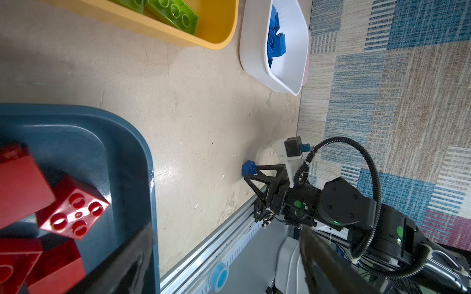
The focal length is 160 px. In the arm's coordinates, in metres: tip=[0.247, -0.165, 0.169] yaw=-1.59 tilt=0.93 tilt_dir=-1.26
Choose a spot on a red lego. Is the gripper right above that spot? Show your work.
Red lego: pixel (69, 217)
Spot straight below the gripper: (151, 189)
Error right in the image: about -0.053 m
Error up in the image: about -0.011 m
Image right, in the arm's axes = (cos(yaw), sin(yaw)) = (cos(-1.59), sin(-1.59)) = (-0.019, -1.000)
Image up, in the arm's axes = (-sin(yaw), cos(yaw)) = (1.000, -0.019)
Move = error right * image right + error up * image up = -0.053 * (-0.019, -1.000) + (-0.011) * (1.000, -0.019) = (-0.010, 0.053) m
New position = tip + move = (0.247, -0.165) + (-0.010, 0.053) = (0.237, -0.112) m
Length of the move = sqrt((-0.010)^2 + 0.053^2) = 0.054 m
Lined up (within 0.02 m)? 0.054 >= 0.02, so no
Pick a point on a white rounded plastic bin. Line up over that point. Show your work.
White rounded plastic bin: pixel (252, 44)
Spot straight below the gripper: (151, 189)
Error right in the image: about 0.211 m
Error up in the image: about 0.169 m
Image right, in the arm's axes = (cos(yaw), sin(yaw)) = (cos(-1.59), sin(-1.59)) = (-0.019, -1.000)
Image up, in the arm's axes = (-sin(yaw), cos(yaw)) = (1.000, -0.019)
Move = error right * image right + error up * image up = 0.211 * (-0.019, -1.000) + 0.169 * (1.000, -0.019) = (0.165, -0.214) m
New position = tip + move = (0.247, -0.165) + (0.165, -0.214) = (0.412, -0.379) m
Length of the move = sqrt(0.165^2 + (-0.214)^2) = 0.270 m
Lined up to begin with (within 0.02 m)? 0.270 >= 0.02, so no
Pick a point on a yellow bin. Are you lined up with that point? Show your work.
Yellow bin: pixel (216, 12)
Spot straight below the gripper: (151, 189)
Error right in the image: about 0.114 m
Error up in the image: about 0.179 m
Image right, in the arm's axes = (cos(yaw), sin(yaw)) = (cos(-1.59), sin(-1.59)) = (-0.019, -1.000)
Image up, in the arm's axes = (-sin(yaw), cos(yaw)) = (1.000, -0.019)
Move = error right * image right + error up * image up = 0.114 * (-0.019, -1.000) + 0.179 * (1.000, -0.019) = (0.177, -0.117) m
New position = tip + move = (0.247, -0.165) + (0.177, -0.117) = (0.424, -0.282) m
Length of the move = sqrt(0.177^2 + (-0.117)^2) = 0.212 m
Lined up (within 0.02 m)? 0.212 >= 0.02, so no
